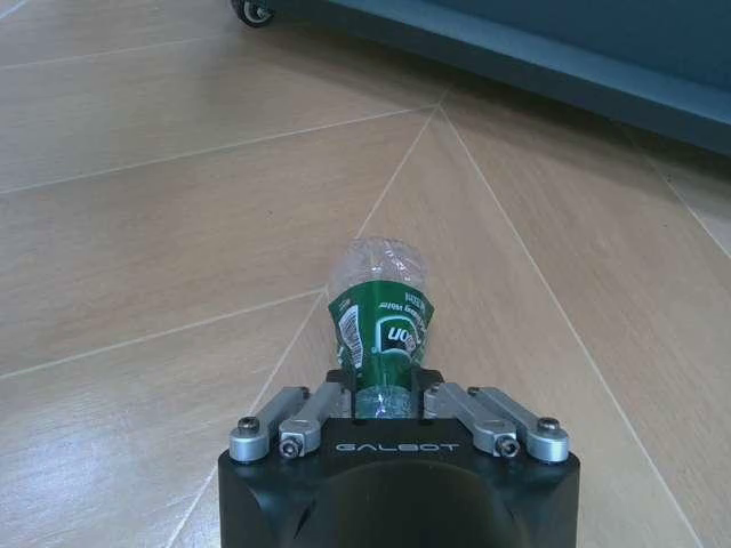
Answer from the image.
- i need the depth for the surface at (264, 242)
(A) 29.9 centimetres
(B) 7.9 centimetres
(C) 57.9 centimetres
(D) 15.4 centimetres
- A
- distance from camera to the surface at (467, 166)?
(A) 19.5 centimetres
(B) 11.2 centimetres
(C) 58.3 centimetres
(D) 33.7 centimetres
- D
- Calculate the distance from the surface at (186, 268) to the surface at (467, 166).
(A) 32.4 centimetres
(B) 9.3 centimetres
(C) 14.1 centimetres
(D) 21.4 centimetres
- D
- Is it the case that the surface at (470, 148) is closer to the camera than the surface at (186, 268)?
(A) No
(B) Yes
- A
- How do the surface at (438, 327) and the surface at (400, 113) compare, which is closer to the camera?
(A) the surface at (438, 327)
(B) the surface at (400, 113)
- A
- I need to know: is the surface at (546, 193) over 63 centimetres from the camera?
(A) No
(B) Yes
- A
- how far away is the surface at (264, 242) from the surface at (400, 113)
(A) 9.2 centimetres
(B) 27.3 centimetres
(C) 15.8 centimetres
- C
